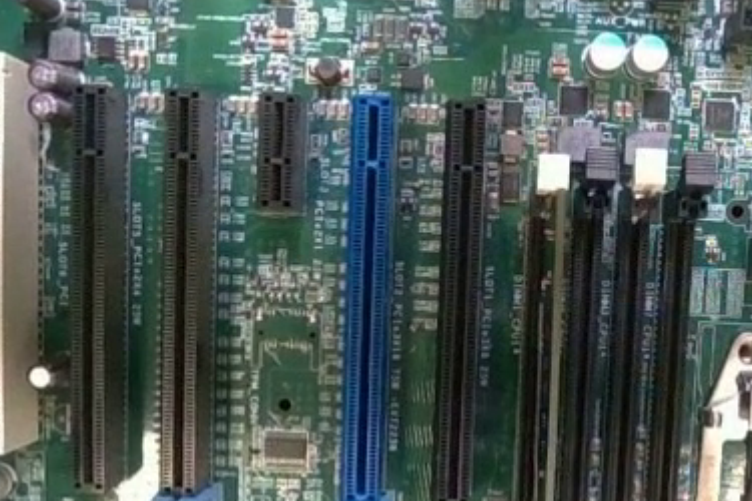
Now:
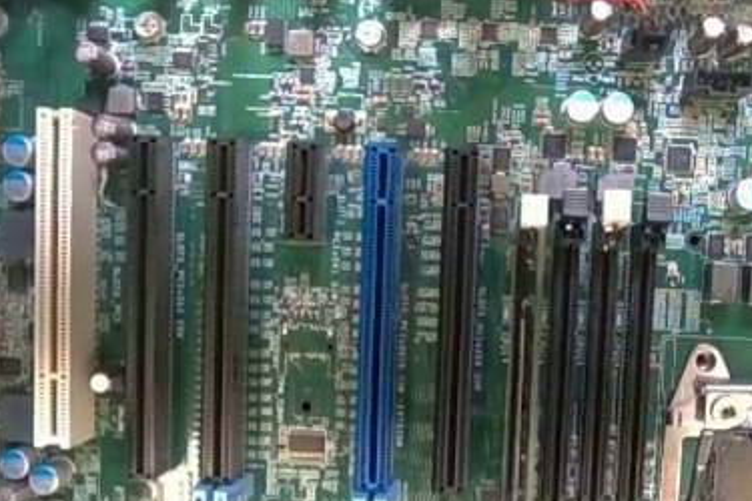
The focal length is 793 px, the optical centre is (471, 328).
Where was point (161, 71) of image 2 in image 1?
[113, 12]
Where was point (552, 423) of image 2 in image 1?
[572, 425]
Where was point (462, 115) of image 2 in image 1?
[466, 63]
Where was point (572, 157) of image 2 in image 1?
[595, 113]
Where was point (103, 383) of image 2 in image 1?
[43, 377]
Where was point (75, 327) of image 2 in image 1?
[9, 311]
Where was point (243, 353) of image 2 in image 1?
[210, 342]
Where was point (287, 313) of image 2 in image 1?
[262, 296]
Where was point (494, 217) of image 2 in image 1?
[503, 184]
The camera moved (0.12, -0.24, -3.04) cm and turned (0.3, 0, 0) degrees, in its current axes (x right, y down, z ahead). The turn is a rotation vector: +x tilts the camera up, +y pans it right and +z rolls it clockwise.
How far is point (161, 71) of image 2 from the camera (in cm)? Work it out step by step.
In image 1: (113, 12)
Lens distortion: small
With the camera's turn undone = (113, 12) rotated by (-0.3, 0, 0) degrees = (114, 17)
Parallax in y = 17 - 71 = -54 px
Pixels from centre = 17 - 328 = -311 px
Depth = (focal length · move down - pixels from centre · move ahead) / parallax = (793 · (-0.24) - (-311) · (-3.04)) / (-54) = (-190.32 - 945.44) / (-54) = -1135.76 / (-54) = 21.0 cm
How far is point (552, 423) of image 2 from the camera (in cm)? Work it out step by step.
In image 1: (572, 425)
Lens distortion: small
With the camera's turn undone = (572, 425) rotated by (-0.3, 0, 0) degrees = (572, 429)
Parallax in x = 572 - 552 = 20 px
Pixels from centre = 572 - 471 = 101 px
Depth = (focal length · move right - pixels from centre · move ahead) / parallax = (793 · 0.12 - 101 · (-3.04)) / 20 = (95.16 - (-307.04)) / 20 = 402.2 / 20 = 20.1 cm
